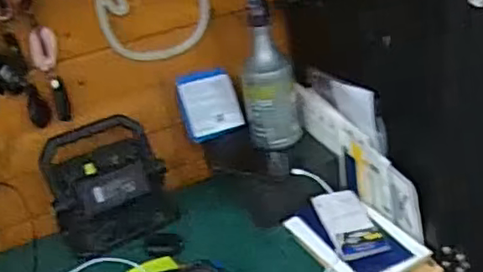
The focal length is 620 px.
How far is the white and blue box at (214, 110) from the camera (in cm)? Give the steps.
Opposite edges: (194, 72), (215, 137)
Physical size ≈ 12.6 cm
Size in pixels = √((215 − 194)² + (137 − 72)²) = 68 px
Distance from the camera = focal length × physical size ÷ size in pixels = 620 × 12.6 ÷ 68 = 114.9 cm
